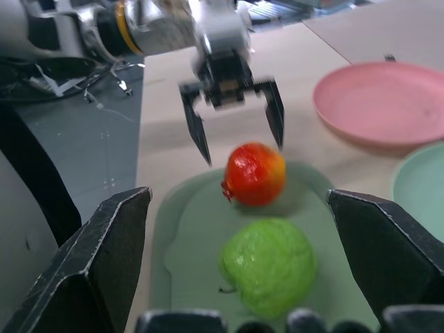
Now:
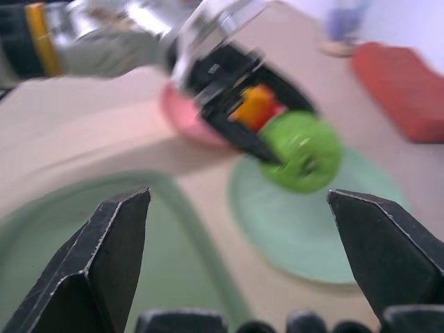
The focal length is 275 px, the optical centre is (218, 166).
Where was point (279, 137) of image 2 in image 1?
out of view
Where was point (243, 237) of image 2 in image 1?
hidden
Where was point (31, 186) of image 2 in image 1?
[191, 161]
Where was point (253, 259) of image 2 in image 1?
hidden
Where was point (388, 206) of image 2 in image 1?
on the gripper
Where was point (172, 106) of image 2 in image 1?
[318, 100]
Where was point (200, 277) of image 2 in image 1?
[345, 271]
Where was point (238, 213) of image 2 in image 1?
hidden
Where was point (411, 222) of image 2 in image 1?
on the gripper
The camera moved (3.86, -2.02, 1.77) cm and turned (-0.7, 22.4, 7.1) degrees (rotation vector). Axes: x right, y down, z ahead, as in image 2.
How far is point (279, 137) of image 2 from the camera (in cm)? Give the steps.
Same point in image 1: out of view, so can't triangulate
Depth by eye ≈ 22.0 cm
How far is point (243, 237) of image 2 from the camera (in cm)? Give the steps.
Same point in image 1: hidden, so can't triangulate
Depth by eye ≈ 28.0 cm
